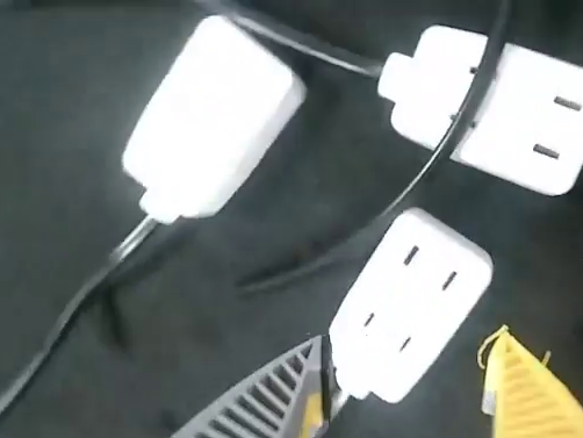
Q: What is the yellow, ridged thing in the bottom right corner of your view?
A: A gripper finger
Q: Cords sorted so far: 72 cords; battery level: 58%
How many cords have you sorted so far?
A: I have sorted 72 cords so far.
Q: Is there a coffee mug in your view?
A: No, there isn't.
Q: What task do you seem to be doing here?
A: I seem to be reaching with my gripper to pick up or sort white extension cord ends.
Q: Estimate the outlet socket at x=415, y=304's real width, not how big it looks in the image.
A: 3.0 centimeters.
